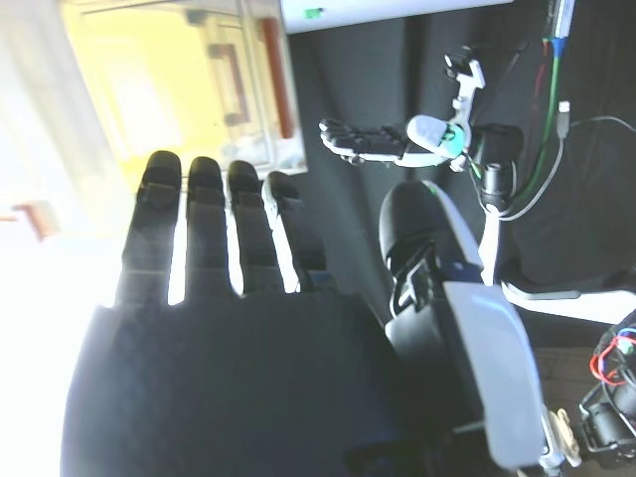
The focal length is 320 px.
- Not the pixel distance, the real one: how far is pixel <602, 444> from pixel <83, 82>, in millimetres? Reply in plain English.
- From pixel <602, 444> to pixel <83, 82> it is 534 millimeters.
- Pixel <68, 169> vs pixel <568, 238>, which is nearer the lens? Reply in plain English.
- Of the two, pixel <68, 169> and pixel <568, 238>, the one nearest the camera is pixel <68, 169>.
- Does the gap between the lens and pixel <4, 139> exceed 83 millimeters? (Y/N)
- Y.
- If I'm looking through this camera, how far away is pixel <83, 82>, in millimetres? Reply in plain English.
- Along the camera's viewing axis, pixel <83, 82> is 146 millimeters out.
